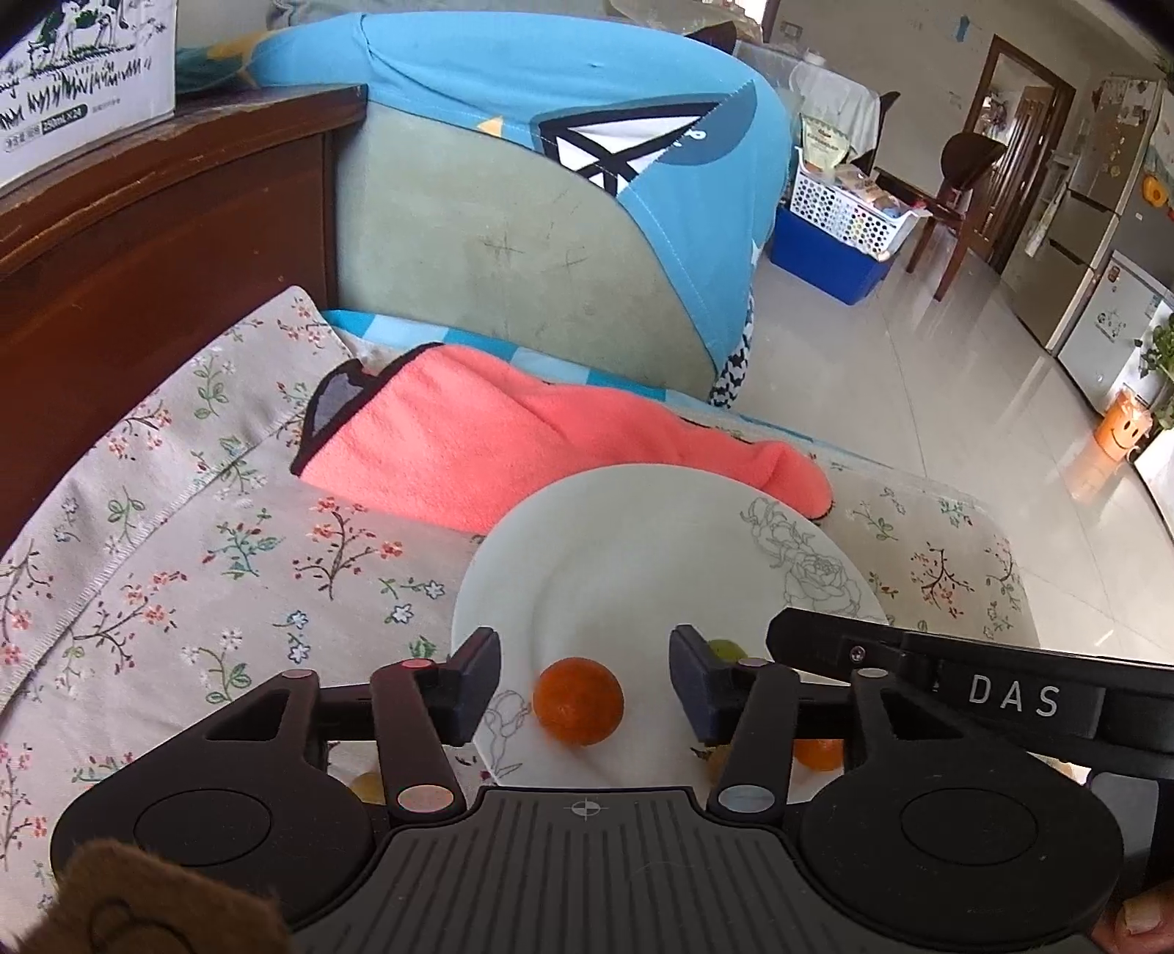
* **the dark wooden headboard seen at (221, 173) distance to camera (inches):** 9
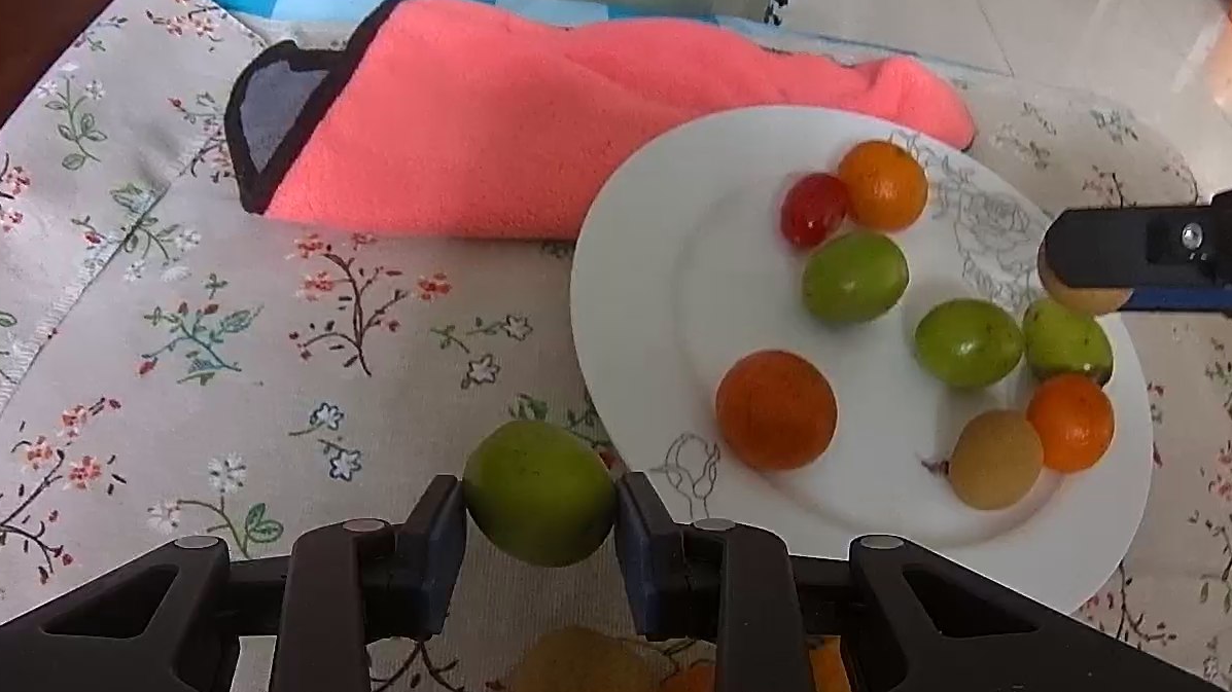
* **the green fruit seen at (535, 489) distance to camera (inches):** 5
